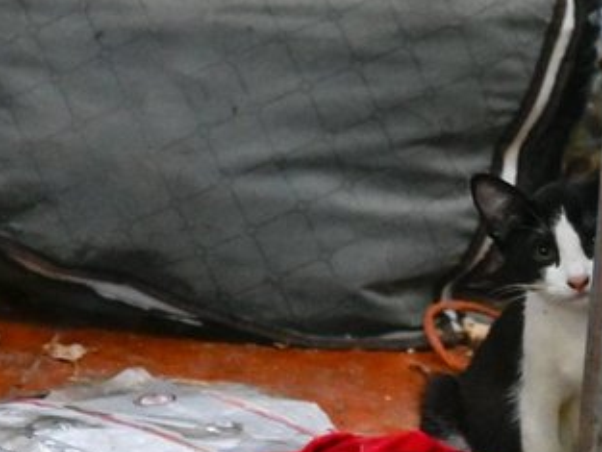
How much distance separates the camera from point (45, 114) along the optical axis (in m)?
7.86

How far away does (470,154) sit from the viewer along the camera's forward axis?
804 cm

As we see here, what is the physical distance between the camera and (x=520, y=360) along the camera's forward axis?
21.3 ft

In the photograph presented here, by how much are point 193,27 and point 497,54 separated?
582 millimetres

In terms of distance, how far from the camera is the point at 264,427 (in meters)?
6.31

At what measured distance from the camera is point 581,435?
4.56m

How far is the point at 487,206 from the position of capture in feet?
22.9

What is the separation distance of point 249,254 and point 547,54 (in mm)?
699

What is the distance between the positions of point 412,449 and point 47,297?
2.57 metres

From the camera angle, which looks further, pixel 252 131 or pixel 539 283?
pixel 252 131

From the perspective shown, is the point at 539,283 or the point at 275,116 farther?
the point at 275,116

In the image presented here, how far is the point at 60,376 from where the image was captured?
731 centimetres

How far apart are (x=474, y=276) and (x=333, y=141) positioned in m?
0.40

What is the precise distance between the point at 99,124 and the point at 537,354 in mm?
1700

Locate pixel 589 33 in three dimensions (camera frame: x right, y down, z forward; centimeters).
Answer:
(57, -38, 812)

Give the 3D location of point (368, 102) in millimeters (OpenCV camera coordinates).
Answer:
(129, -236, 7930)

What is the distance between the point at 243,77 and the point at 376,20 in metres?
0.28

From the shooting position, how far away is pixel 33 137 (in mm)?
7809

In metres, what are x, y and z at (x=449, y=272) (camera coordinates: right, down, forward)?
(0.29, 0.09, 8.02)

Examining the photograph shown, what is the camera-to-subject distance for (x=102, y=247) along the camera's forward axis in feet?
25.4
